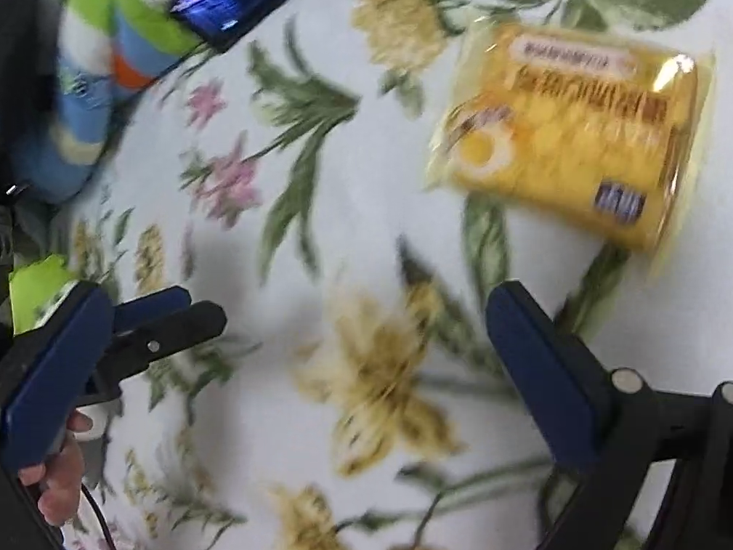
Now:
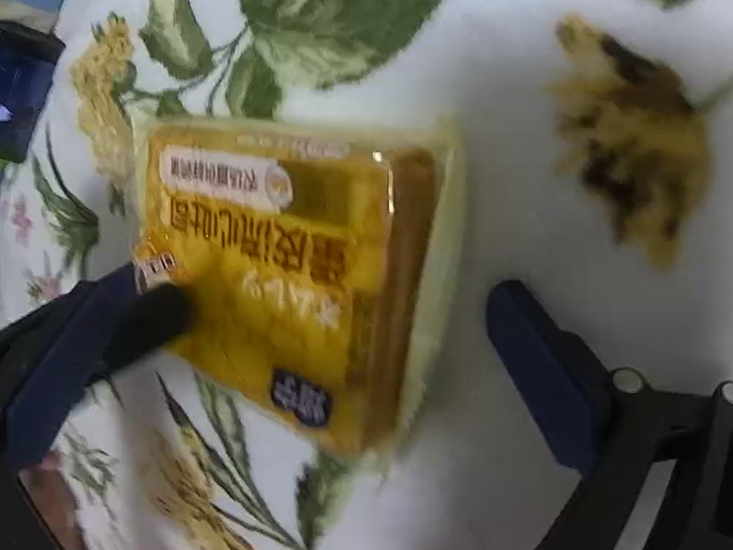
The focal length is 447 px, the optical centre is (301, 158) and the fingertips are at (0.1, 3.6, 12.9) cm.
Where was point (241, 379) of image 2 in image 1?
[567, 195]
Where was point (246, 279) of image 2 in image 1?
[589, 121]
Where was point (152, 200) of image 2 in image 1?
[493, 71]
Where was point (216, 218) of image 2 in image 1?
[567, 83]
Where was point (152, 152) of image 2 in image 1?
[501, 38]
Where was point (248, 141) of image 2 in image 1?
[600, 40]
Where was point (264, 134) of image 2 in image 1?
[612, 40]
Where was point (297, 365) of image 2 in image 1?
[622, 175]
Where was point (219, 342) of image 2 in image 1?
[550, 169]
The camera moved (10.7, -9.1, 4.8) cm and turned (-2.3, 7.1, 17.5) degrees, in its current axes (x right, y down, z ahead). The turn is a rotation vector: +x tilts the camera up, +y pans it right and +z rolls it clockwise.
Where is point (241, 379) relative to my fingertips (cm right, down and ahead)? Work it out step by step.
In image 1: (567, 195)
Lens distortion: too large to triangulate
Estimated depth ≈ 12.6 cm
Right of the camera ≈ -1.8 cm
Down from the camera ≈ 6.9 cm
From the fingertips = (right, down, depth) - fingertips = (-1.8, 6.9, 12.6) - (0.1, 3.6, 12.9) = (-1.9, 3.3, -0.3) cm
Between the fingers? no
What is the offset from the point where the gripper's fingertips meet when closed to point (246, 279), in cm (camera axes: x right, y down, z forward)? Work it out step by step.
In image 1: (589, 121)
Lens distortion: too large to triangulate
Estimated depth ≈ 12.4 cm
Right of the camera ≈ -1.6 cm
Down from the camera ≈ 3.5 cm
From the fingertips = (right, down, depth) - fingertips = (-1.6, 3.5, 12.4) - (0.1, 3.6, 12.9) = (-1.7, -0.1, -0.5) cm
Between the fingers? yes
